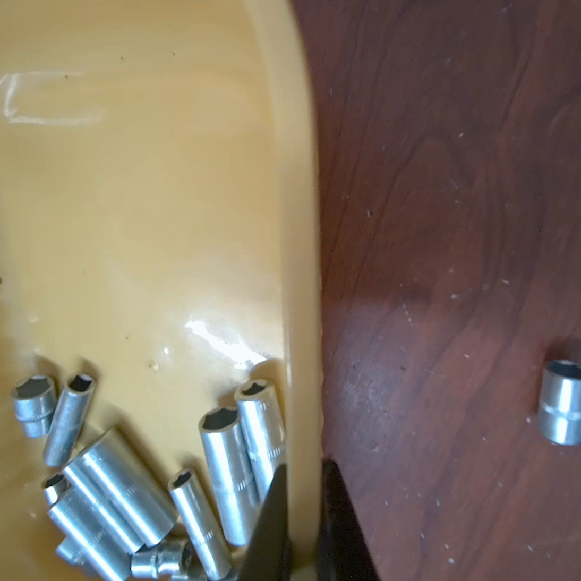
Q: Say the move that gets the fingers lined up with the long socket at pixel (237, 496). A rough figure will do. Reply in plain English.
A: 3 centimeters to the left and 5 centimeters down to line up with the long socket at pixel (237, 496).
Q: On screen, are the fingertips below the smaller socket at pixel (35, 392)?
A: Yes.
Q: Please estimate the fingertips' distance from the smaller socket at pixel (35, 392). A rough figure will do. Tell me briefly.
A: Close to 15 centimeters.
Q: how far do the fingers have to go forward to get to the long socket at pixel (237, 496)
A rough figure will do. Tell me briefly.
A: About 3 centimeters.
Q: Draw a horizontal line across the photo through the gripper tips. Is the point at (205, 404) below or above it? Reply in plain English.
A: In the photo, the point at (205, 404) is above the gripper tips.
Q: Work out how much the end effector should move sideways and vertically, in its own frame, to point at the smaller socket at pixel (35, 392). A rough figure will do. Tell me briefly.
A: You'd move 13 centimeters to the left and 3 centimeters down.
